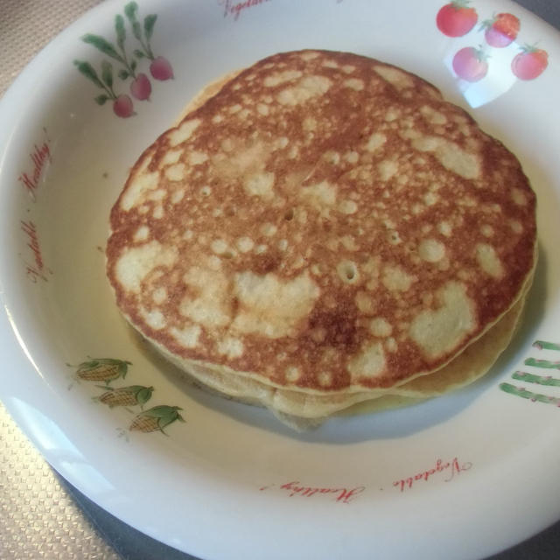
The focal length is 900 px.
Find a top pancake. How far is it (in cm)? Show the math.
Position in the image: (324, 229)
Edge pixels: (110, 243), (534, 215)
Size in the image = sqrt((534 - 110)**2 + (243 - 215)**2) = 425 px
Actual size ~ 13.5 cm
Distance from the camera = focal length * actual size / size in the image = 900 * 13.5 / 425 = 28.6 cm
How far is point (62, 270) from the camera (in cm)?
30.4
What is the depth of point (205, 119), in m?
0.32
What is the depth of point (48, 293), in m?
0.29
